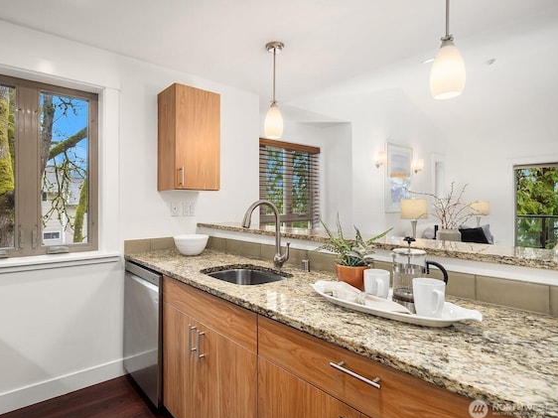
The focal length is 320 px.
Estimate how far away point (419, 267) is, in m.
1.132
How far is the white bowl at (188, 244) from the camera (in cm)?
227.9
